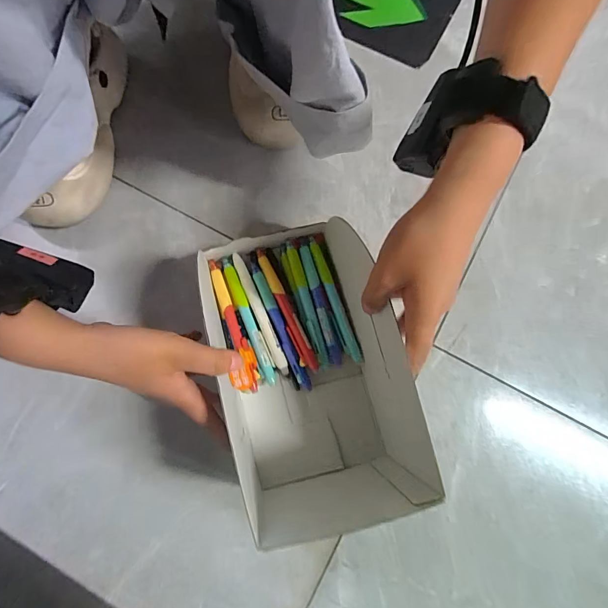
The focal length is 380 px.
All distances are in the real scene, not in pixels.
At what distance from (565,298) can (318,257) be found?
0.29m

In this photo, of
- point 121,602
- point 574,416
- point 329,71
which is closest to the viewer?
point 329,71

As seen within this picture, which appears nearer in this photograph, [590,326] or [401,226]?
[401,226]

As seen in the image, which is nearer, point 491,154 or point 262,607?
point 491,154

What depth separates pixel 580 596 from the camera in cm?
39.2

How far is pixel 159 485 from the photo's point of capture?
14.63 inches

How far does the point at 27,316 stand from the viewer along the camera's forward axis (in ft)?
0.70

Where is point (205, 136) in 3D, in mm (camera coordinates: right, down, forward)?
(-119, -199, 432)

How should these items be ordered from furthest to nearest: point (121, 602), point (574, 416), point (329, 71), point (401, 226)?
1. point (574, 416)
2. point (121, 602)
3. point (401, 226)
4. point (329, 71)

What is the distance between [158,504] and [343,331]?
0.837ft

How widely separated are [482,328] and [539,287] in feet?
0.30

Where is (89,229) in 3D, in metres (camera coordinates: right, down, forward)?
(-0.253, -0.089, 0.415)

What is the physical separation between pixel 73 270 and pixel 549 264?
1.625 feet

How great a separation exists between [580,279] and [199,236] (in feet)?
1.44

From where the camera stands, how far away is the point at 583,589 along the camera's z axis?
15.50 inches

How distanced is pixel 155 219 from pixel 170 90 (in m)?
0.16

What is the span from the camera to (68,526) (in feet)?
1.17

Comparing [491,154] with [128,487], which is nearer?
[491,154]

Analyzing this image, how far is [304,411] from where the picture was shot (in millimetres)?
394

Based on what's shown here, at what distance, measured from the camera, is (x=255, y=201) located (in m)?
0.43

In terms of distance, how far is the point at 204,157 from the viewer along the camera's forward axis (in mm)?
431

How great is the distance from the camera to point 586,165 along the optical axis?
49.7cm

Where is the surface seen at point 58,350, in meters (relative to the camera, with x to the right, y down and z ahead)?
(-0.154, 0.029, 0.221)
